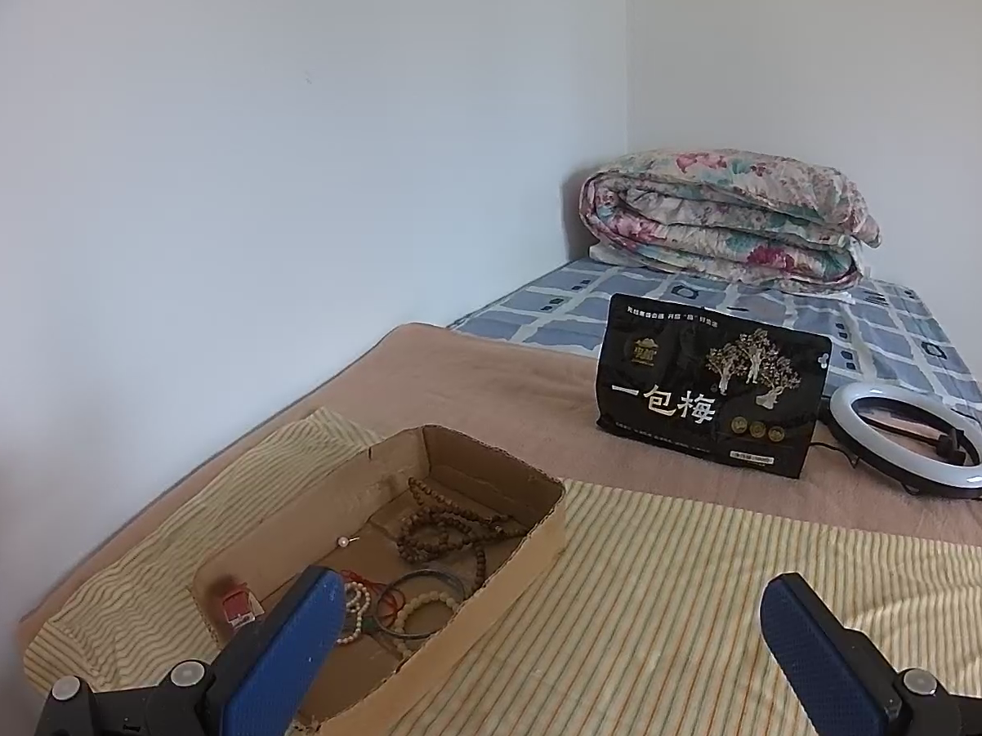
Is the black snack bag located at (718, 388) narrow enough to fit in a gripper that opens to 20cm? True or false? True.
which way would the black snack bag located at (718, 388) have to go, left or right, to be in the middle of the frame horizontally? Left.
